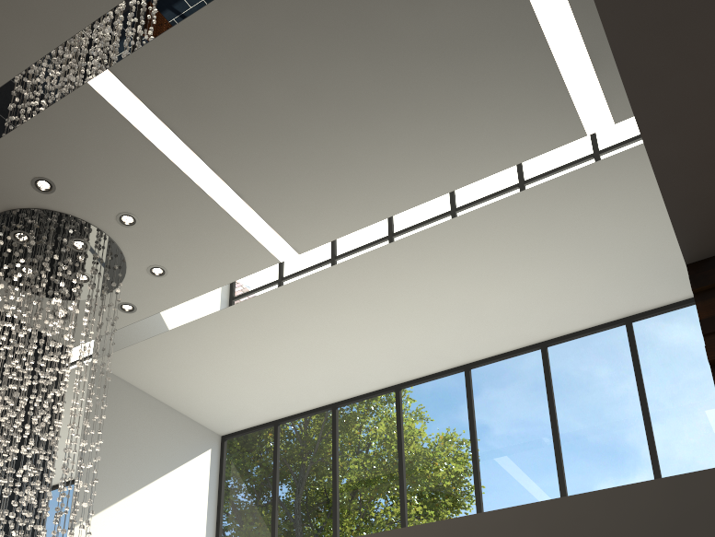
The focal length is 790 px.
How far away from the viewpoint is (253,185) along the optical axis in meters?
6.64

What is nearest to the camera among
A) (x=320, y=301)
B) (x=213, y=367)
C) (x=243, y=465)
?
(x=320, y=301)

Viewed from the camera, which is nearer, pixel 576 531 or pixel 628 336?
pixel 576 531

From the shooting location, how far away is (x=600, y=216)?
23.2 ft

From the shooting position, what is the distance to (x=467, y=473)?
8.22 m

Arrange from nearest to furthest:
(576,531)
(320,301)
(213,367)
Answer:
1. (576,531)
2. (320,301)
3. (213,367)

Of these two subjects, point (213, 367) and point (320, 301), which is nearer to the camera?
point (320, 301)

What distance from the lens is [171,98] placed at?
5.93 metres

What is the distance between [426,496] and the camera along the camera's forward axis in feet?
27.3

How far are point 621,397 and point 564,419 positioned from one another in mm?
578

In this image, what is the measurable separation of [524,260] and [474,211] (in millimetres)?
863

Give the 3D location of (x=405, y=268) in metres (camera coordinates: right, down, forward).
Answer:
(0.44, 0.01, 7.55)

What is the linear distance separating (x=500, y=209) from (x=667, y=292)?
2.18m

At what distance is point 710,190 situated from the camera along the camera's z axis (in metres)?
2.14

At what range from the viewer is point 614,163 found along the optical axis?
6587 mm

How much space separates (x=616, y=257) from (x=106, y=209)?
450 centimetres

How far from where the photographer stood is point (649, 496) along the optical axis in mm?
4923

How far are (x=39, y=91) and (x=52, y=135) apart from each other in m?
0.40

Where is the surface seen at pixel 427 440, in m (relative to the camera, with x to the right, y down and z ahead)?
(0.79, 1.89, 8.69)

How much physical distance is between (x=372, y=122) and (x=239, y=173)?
1133mm

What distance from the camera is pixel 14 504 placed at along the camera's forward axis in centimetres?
537

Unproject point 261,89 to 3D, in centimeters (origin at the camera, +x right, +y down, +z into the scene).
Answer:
(-67, -120, 591)

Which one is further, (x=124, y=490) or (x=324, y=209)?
(x=124, y=490)
